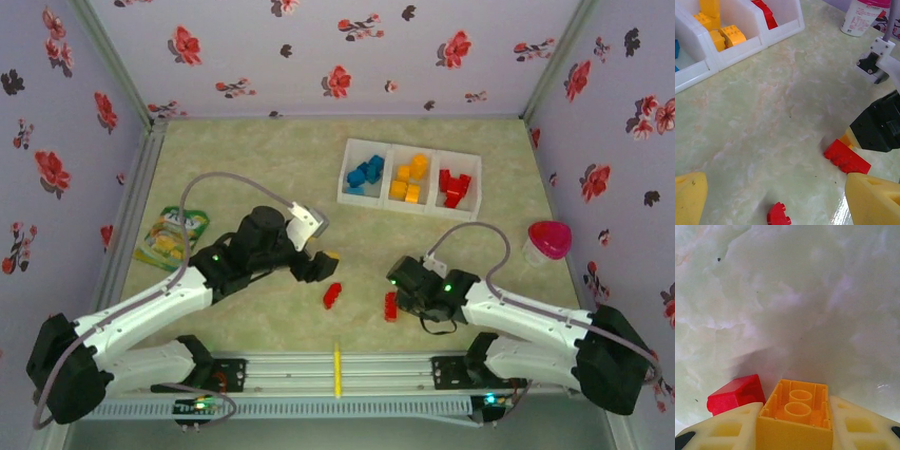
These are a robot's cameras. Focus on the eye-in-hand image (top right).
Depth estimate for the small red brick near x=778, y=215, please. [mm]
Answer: 219 mm.
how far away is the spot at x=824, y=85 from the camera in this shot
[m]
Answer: 0.396 m.
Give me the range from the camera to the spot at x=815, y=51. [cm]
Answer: 45.1 cm.
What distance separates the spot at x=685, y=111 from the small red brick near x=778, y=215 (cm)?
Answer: 21.5 cm.
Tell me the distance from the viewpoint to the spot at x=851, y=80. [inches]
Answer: 16.7 in.
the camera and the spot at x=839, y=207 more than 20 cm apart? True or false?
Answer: True.
